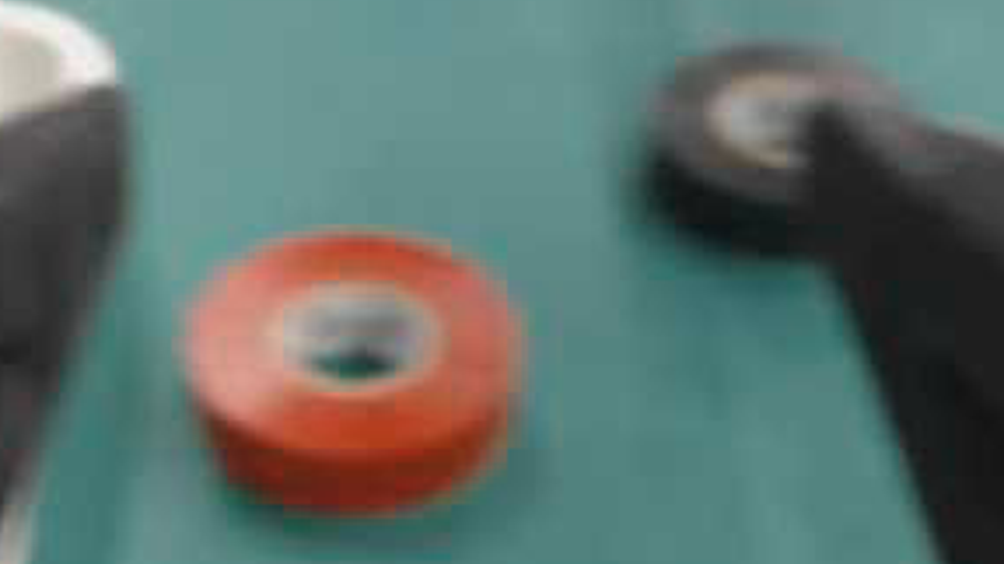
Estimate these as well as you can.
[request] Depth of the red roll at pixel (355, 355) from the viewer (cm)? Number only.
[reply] 51.9
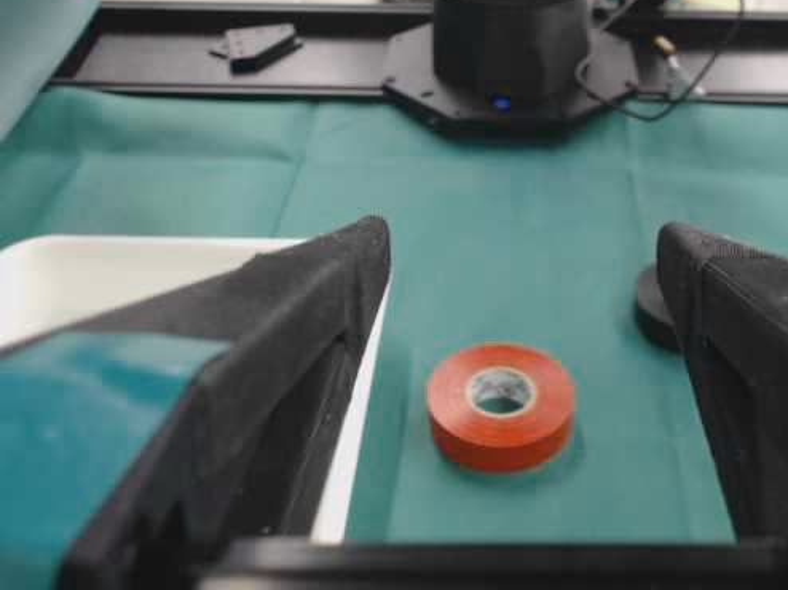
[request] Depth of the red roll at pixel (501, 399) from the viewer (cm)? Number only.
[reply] 53.6
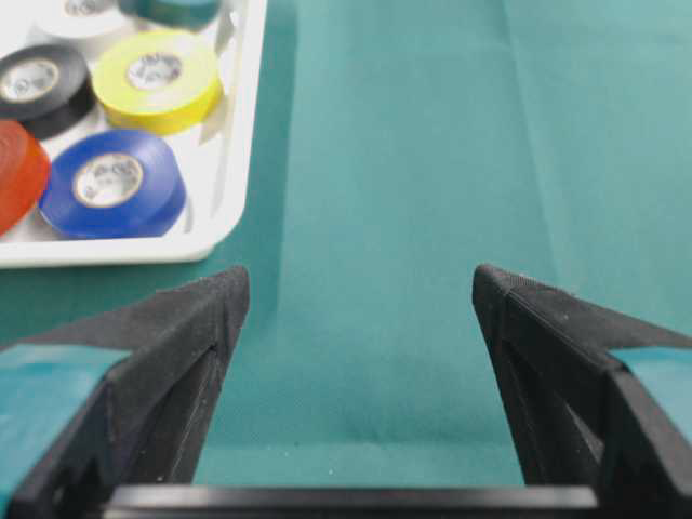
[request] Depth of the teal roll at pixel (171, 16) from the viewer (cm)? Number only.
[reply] 44.1
